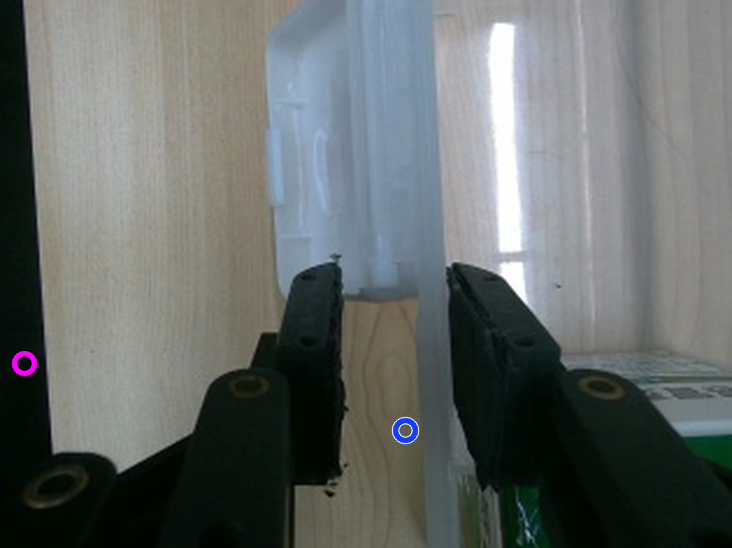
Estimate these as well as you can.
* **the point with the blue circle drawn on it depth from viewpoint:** 18.1 centimeters.
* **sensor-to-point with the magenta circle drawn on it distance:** 22.5 centimeters.
